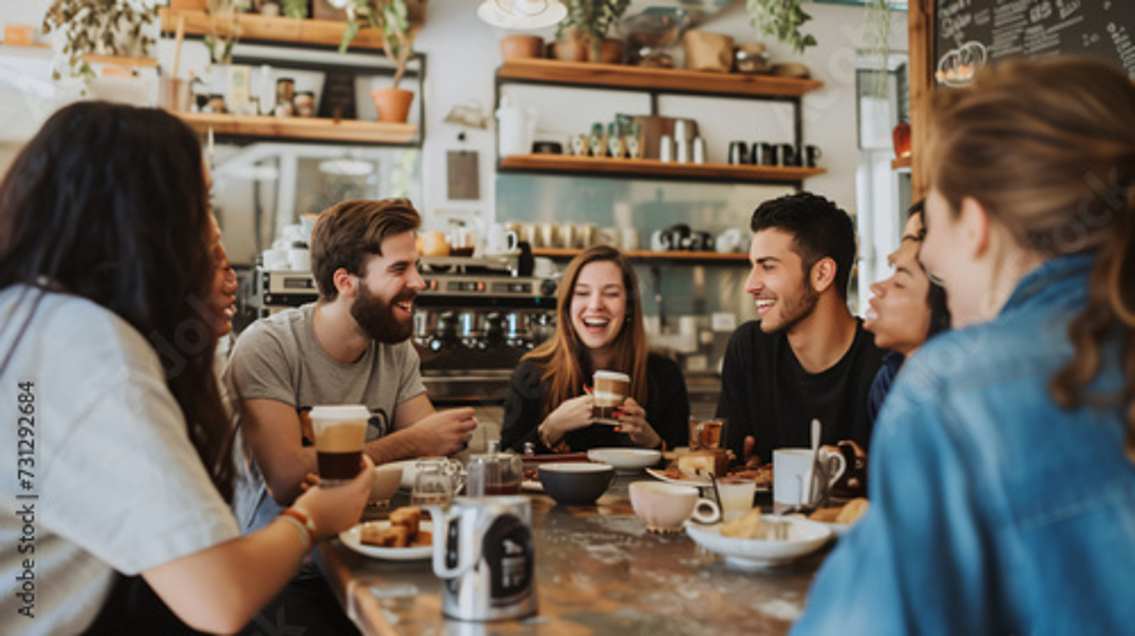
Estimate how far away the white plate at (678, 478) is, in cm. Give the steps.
Edge pixels: (644, 470), (712, 485)
Real size ≈ 15.2 cm
Apparent size = sqrt((712 - 644)^2 + (485 - 470)^2) = 70 px
Focal length ≈ 910 px
Distance from the camera = focal length * real size / apparent size = 910 * 15.2 / 70 = 197.6 cm
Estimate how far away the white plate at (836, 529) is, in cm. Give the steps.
Edge pixels: (820, 522), (852, 527)
Real size ≈ 5.2 cm
Apparent size = sqrt((852 - 820)^2 + (527 - 522)^2) = 32 px
Distance from the camera = focal length * real size / apparent size = 910 * 5.2 / 32 = 147.9 cm
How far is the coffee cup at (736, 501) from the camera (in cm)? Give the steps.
Edge pixels: (729, 477), (729, 519)
Real size ≈ 7.7 cm
Apparent size = 519 - 477 = 42 px
Distance from the camera = focal length * real size / apparent size = 910 * 7.7 / 42 = 166.8 cm
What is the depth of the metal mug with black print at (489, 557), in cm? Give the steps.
Edge pixels: (483, 496), (483, 621)
Real size ≈ 15.8 cm
Apparent size = 621 - 496 = 125 px
Distance from the camera = focal length * real size / apparent size = 910 * 15.8 / 125 = 115.0 cm
